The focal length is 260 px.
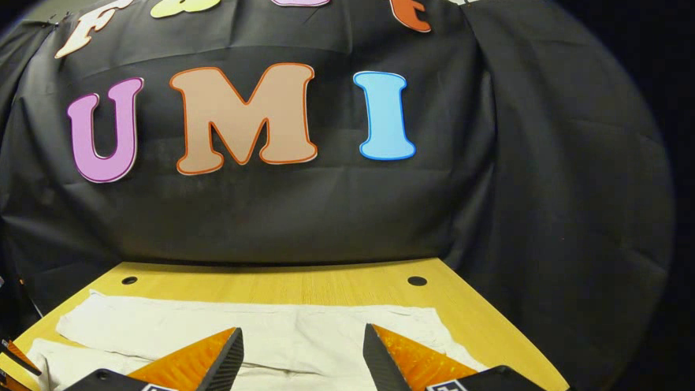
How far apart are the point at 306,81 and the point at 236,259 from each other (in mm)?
557

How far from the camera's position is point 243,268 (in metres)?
0.617

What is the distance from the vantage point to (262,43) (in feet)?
1.741

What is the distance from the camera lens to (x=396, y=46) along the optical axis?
640 mm

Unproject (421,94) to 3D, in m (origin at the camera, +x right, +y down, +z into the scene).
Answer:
(0.226, -0.336, 0.668)

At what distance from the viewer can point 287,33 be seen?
547 mm

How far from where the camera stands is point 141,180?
1.553 ft

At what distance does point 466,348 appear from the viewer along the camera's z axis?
35.9 centimetres

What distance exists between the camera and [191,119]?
1.605 feet

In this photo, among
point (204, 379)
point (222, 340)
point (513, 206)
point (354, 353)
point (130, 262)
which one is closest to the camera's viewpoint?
point (204, 379)

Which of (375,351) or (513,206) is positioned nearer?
(375,351)

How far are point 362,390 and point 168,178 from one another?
2.108 feet

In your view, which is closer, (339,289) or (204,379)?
(204,379)

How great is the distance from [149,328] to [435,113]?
3.009 ft

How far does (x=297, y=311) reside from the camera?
44.4 centimetres

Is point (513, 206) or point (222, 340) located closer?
point (222, 340)

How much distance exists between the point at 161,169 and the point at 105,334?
0.454 m

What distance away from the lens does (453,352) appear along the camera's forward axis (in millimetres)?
343

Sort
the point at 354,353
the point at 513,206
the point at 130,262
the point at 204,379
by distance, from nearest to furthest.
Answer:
the point at 204,379 → the point at 354,353 → the point at 130,262 → the point at 513,206

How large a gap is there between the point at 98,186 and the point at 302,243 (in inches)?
23.75

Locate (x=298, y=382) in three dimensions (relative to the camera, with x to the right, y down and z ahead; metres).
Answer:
(-0.057, 0.305, 0.266)

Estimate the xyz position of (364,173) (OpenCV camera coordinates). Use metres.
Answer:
(0.045, -0.063, 0.647)

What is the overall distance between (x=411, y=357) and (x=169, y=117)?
0.666 m
